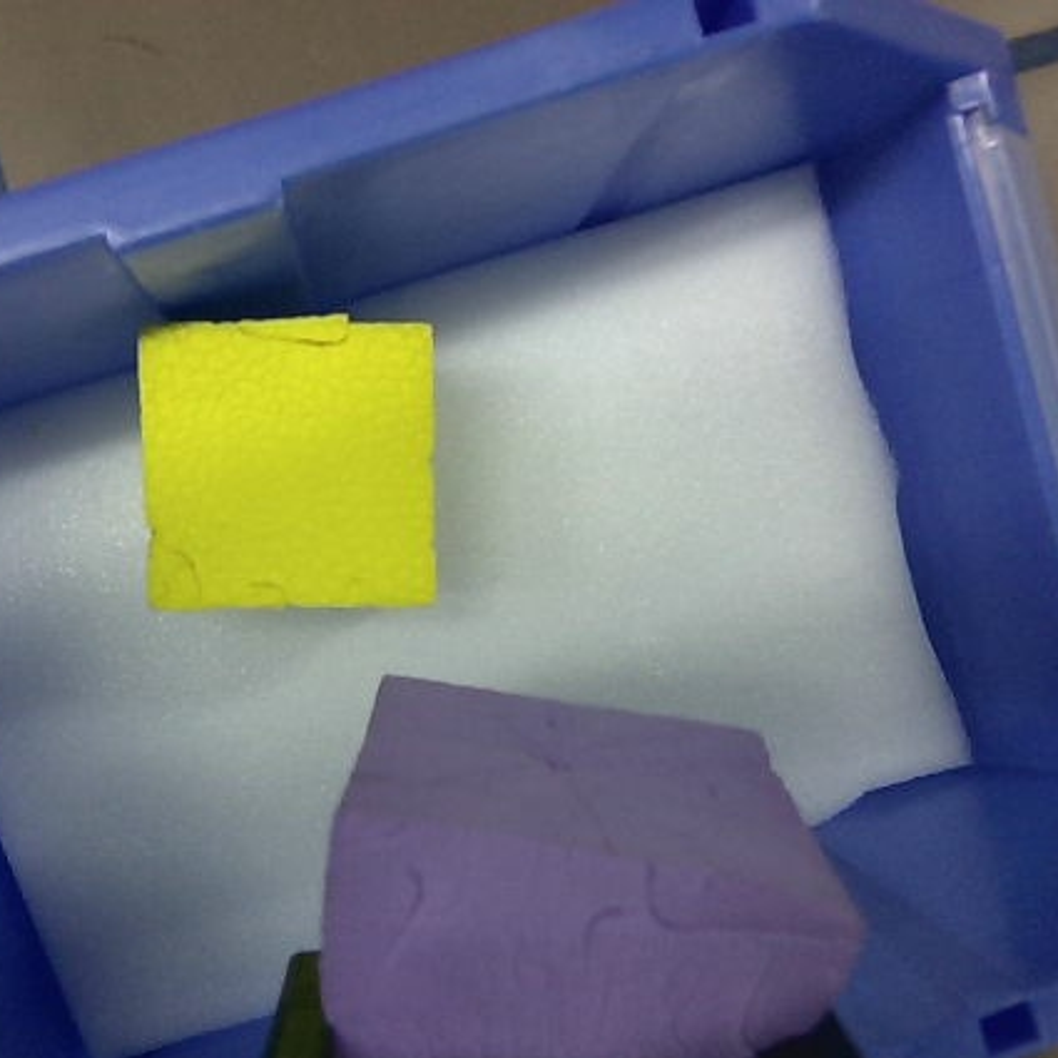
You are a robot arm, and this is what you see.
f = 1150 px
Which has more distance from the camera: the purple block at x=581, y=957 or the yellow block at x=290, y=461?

The yellow block.

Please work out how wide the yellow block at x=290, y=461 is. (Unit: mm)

60 millimeters.

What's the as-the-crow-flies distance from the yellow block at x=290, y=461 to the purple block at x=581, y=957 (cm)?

13.9 centimeters.

